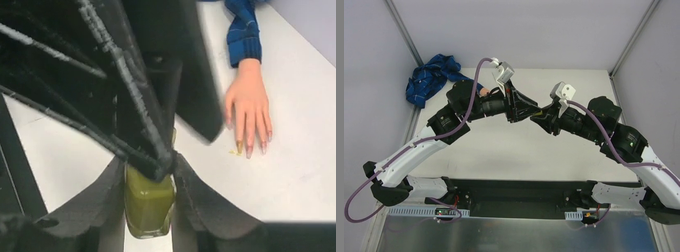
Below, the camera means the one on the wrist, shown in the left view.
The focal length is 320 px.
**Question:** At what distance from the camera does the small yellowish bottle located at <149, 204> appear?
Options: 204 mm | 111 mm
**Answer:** 111 mm

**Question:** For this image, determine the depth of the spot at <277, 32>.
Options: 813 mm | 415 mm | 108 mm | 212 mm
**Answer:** 813 mm

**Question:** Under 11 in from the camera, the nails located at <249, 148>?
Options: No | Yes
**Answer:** No

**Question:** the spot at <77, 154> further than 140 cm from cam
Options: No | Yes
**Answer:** No

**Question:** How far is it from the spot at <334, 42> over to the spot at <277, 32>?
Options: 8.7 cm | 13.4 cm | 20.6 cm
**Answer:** 13.4 cm

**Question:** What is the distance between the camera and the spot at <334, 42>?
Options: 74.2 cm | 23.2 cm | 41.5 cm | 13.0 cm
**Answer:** 74.2 cm

